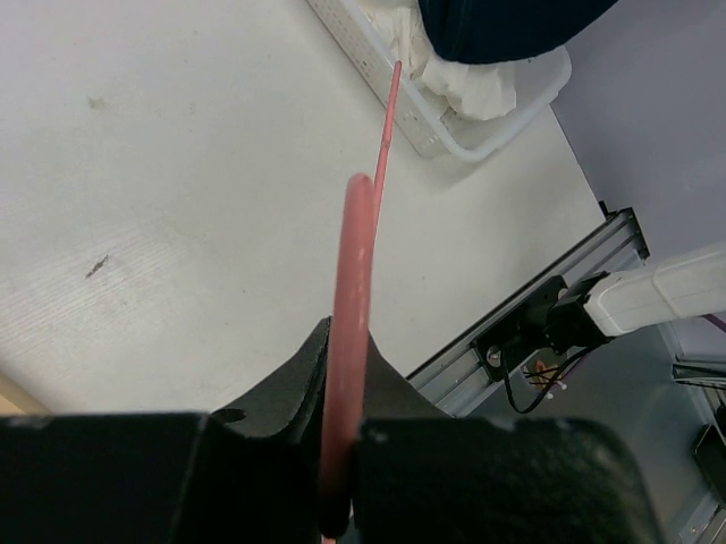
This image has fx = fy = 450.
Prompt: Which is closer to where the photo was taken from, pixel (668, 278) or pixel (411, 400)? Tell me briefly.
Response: That's pixel (411, 400).

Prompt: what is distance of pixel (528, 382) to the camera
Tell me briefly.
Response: Roughly 0.653 m.

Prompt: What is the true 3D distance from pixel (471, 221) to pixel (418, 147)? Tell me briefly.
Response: About 0.132 m.

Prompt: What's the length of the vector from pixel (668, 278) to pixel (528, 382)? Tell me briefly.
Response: Estimated: 0.275 m.

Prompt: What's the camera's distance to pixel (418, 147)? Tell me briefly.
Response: It's about 0.604 m away.

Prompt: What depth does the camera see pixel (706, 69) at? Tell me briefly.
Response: It's about 0.600 m away.

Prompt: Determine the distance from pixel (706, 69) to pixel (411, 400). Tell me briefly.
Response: About 0.757 m apart.

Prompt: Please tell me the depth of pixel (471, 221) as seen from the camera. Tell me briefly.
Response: That's 0.646 m.

